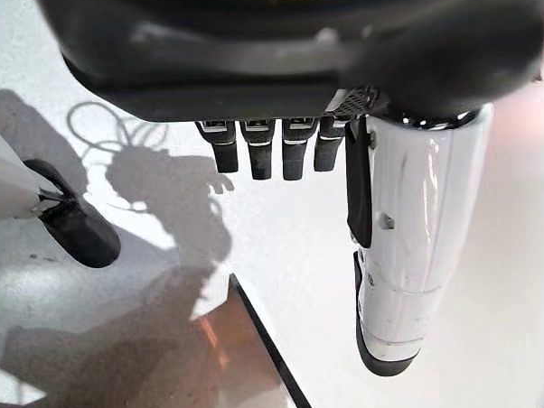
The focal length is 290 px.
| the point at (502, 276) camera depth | 90.6 centimetres |
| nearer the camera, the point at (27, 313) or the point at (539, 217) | the point at (27, 313) |
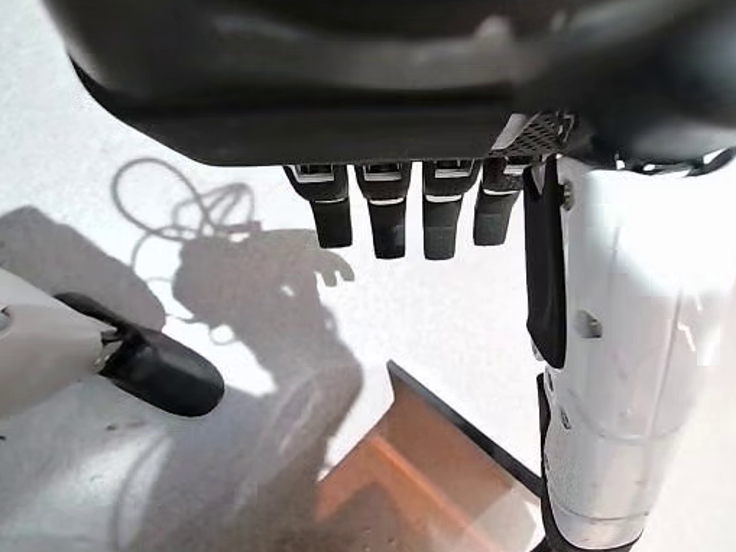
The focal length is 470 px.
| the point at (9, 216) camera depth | 45.5 centimetres |
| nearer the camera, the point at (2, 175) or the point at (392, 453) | the point at (2, 175) |
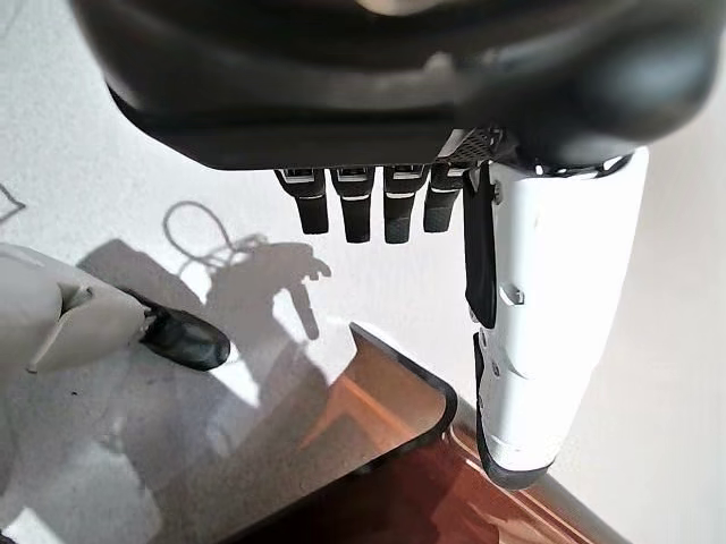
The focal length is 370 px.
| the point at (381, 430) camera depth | 59.3 centimetres |
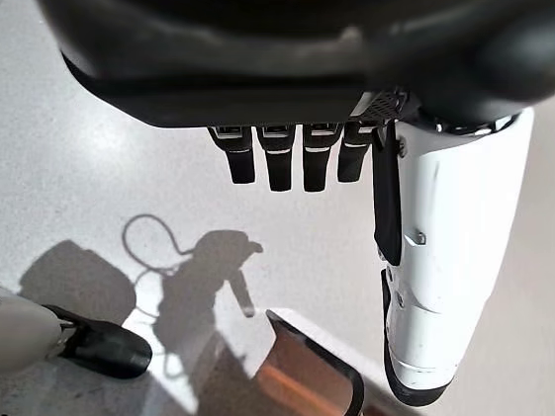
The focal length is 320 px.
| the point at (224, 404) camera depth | 49.0 centimetres |
